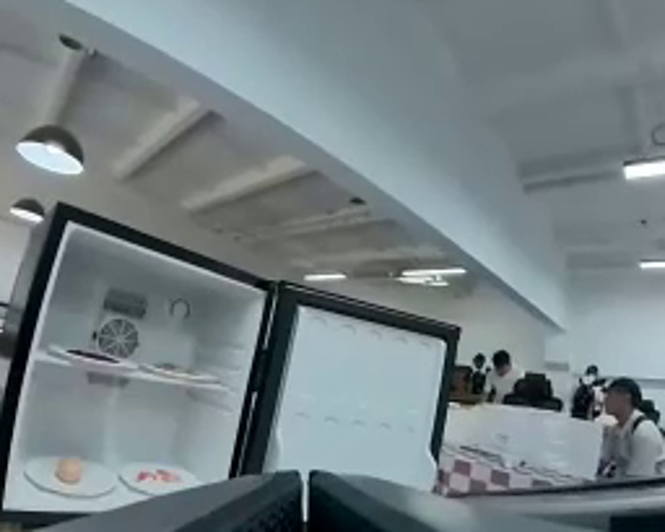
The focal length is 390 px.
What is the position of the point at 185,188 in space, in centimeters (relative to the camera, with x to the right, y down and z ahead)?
(-208.6, -112.9, 531.0)

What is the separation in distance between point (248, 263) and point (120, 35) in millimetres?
4871

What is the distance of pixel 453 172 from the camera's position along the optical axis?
300.8 centimetres

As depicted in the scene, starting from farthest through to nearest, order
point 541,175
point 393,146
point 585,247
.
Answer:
point 585,247
point 541,175
point 393,146

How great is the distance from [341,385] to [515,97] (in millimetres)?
3453

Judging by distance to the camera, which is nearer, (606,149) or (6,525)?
(6,525)

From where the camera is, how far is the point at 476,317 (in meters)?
5.483

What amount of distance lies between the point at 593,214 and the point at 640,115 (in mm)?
1612

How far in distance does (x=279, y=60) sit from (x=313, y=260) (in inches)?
166.74

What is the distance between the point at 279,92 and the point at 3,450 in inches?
71.30

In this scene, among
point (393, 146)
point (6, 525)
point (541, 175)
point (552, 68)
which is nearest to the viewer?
point (6, 525)

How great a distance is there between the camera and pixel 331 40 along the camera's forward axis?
2.107 meters

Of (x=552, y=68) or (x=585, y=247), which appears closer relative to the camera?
(x=552, y=68)

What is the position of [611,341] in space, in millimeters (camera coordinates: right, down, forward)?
(3760, 988, 4687)

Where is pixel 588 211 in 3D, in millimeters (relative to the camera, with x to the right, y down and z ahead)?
(3087, -660, 4325)

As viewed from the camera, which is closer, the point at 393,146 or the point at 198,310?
the point at 198,310

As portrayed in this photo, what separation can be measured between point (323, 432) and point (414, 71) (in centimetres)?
271.0

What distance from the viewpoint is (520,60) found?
286.7 centimetres

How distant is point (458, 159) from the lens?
3081 millimetres

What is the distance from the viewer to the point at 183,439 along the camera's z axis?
2.487 ft

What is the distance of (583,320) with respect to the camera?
16.550 feet

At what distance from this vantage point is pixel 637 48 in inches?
94.87

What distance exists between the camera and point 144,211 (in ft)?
17.883
